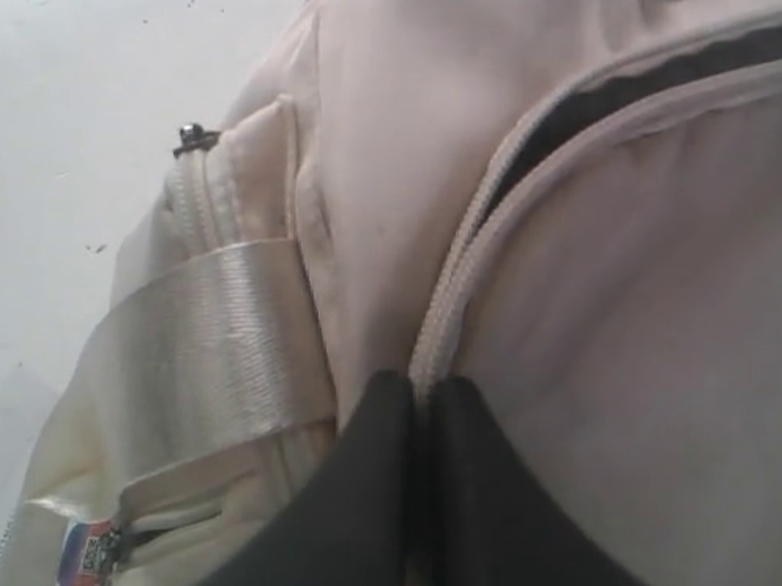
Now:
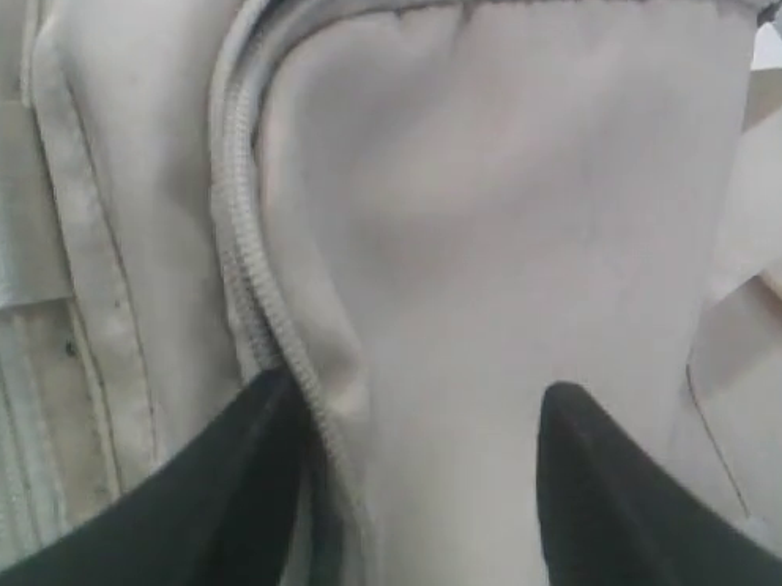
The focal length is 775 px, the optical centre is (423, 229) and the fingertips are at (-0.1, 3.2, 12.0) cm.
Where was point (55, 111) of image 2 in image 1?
[315, 243]
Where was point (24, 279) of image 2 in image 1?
[302, 400]
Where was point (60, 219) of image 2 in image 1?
[325, 342]
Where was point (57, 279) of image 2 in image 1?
[329, 398]
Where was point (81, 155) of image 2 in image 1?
[337, 283]
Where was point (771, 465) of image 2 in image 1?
out of view
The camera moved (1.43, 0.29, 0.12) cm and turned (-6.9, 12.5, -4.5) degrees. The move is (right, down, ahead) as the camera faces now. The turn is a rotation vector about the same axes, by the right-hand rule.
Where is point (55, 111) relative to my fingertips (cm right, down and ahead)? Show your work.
Same point in image 1: (315, 243)
Lens distortion: small
With the camera's turn undone = (315, 243) rotated by (6.9, -12.5, 4.5) degrees = (136, 131)
Parallax in x = 136 - 55 = 81 px
Pixels from centre = 136 - 423 = -287 px
Depth = (focal length * move right - pixels from centre * move ahead) / parallax = (775 * 1.43 - (-287) * 0.12) / 81 = (1108.25 - (-34.44)) / 81 = 1142.69 / 81 = 14.1 cm
Right of the camera = (x - centre x) * depth / focal length = (55 - 423) * 14.1 / 775 = -6.7 cm
Down from the camera = (y - centre y) * depth / focal length = (111 - 229) * 14.1 / 775 = -2.1 cm
Offset = (right, down, depth) - fingertips = (-6.7, -2.1, 14.1) - (-0.1, 3.2, 12.0) = (-6.6, -5.3, 2.1) cm
Is that point where the fingertips would close? no
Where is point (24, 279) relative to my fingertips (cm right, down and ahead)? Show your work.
Same point in image 1: (302, 400)
Lens distortion: small
With the camera's turn undone = (302, 400) rotated by (6.9, -12.5, 4.5) degrees = (114, 294)
Parallax in x = 114 - 24 = 90 px
Pixels from centre = 114 - 423 = -309 px
Depth = (focal length * move right - pixels from centre * move ahead) / parallax = (775 * 1.43 - (-309) * 0.12) / 90 = (1108.25 - (-37.08)) / 90 = 1145.33 / 90 = 12.7 cm
Right of the camera = (x - centre x) * depth / focal length = (24 - 423) * 12.7 / 775 = -6.5 cm
Down from the camera = (y - centre y) * depth / focal length = (279 - 229) * 12.7 / 775 = 0.8 cm
Offset = (right, down, depth) - fingertips = (-6.5, 0.8, 12.7) - (-0.1, 3.2, 12.0) = (-6.4, -2.4, 0.7) cm
Is that point where the fingertips would close? no
